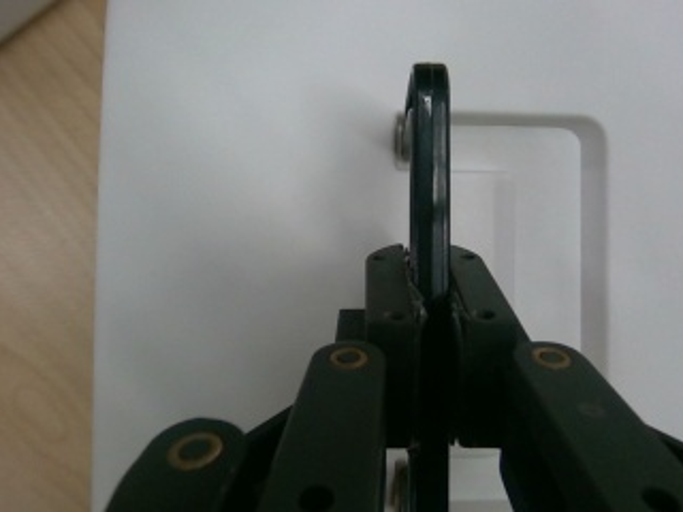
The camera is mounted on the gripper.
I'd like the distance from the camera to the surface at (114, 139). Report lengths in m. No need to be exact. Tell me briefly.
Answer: The depth of the surface at (114, 139) is 0.16 metres.
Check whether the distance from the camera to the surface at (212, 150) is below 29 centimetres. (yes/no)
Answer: yes
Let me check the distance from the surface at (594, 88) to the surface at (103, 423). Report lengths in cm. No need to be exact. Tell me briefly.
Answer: The real-world distance between the surface at (594, 88) and the surface at (103, 423) is approximately 20 centimetres.
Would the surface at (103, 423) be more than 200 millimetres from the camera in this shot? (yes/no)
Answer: no
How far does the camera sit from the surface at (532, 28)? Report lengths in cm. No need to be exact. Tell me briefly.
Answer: The camera sees the surface at (532, 28) at a depth of 16 centimetres.
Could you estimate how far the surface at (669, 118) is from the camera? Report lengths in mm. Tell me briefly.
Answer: The surface at (669, 118) is at a depth of 154 millimetres.
